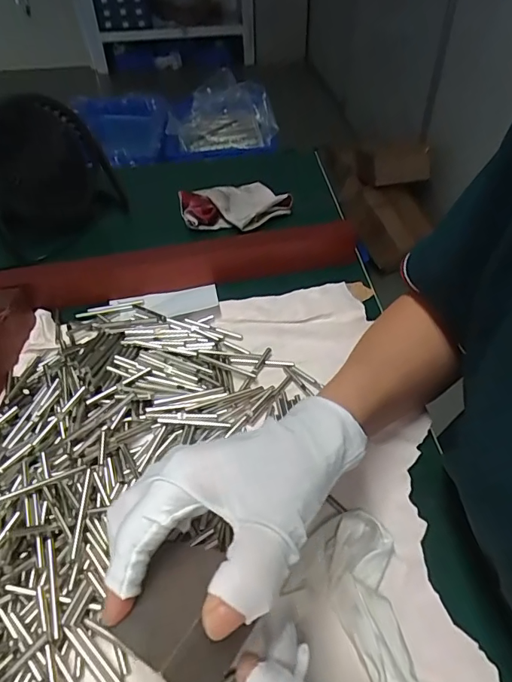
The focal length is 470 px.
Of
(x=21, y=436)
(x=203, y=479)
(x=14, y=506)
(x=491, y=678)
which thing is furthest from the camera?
(x=21, y=436)

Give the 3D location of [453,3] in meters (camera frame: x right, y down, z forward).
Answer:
(0.531, -0.908, 1.263)

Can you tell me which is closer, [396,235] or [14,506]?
[14,506]

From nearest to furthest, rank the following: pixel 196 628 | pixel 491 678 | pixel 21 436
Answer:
1. pixel 196 628
2. pixel 491 678
3. pixel 21 436

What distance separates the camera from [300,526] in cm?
20.5

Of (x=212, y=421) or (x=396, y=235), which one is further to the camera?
(x=396, y=235)

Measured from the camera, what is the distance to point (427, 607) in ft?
0.86

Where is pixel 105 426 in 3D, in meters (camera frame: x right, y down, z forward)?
(-0.108, 0.061, 0.337)

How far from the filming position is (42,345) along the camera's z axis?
0.41 m

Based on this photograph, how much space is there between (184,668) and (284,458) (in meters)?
0.09

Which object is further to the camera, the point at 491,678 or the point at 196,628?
the point at 491,678

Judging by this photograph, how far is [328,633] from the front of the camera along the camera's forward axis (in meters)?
0.25

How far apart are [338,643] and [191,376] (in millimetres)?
204

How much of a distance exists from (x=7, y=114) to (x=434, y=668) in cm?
58.2

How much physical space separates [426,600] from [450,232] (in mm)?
217

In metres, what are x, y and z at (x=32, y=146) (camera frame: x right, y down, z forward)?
(-0.247, -0.216, 0.521)

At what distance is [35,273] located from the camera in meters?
0.43

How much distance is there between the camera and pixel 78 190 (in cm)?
54.1

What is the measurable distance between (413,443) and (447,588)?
94 millimetres

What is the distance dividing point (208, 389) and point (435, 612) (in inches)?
8.12

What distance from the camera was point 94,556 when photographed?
277mm

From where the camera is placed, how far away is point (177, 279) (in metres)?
0.45

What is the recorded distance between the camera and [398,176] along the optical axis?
1549 millimetres
